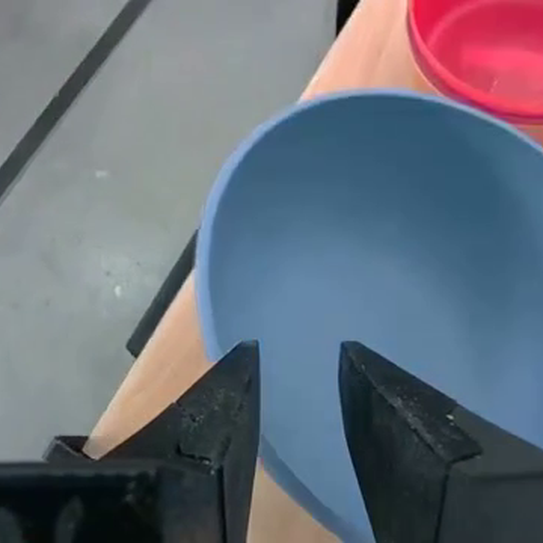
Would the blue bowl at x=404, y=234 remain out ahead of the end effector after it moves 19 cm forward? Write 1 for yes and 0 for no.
0
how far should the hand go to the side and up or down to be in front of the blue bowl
right: 5.0 cm / up: 0.4 cm
